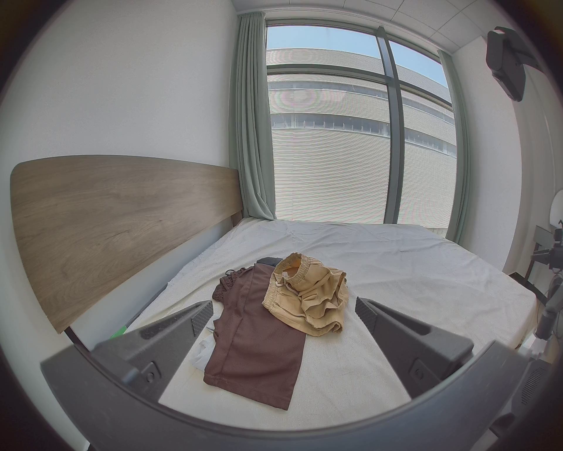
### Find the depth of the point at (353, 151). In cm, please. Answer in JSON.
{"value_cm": 138.6}

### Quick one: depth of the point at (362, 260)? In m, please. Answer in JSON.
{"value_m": 0.713}

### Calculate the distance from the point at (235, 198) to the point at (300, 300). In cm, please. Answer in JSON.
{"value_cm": 111.4}

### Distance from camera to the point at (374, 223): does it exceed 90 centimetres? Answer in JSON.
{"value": true}

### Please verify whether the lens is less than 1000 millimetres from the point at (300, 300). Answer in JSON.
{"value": true}

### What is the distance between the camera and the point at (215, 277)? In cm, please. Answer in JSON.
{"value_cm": 55.2}

